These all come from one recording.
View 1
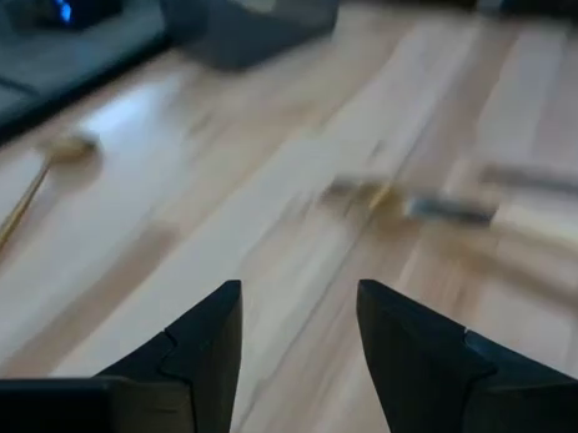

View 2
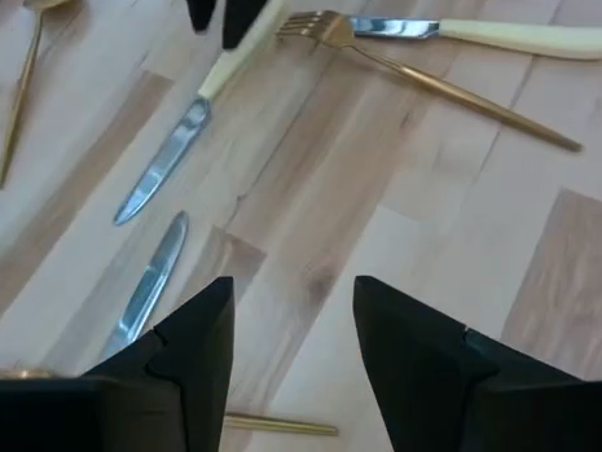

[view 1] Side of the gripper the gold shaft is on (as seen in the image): left
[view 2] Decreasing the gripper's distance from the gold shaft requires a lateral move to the right.
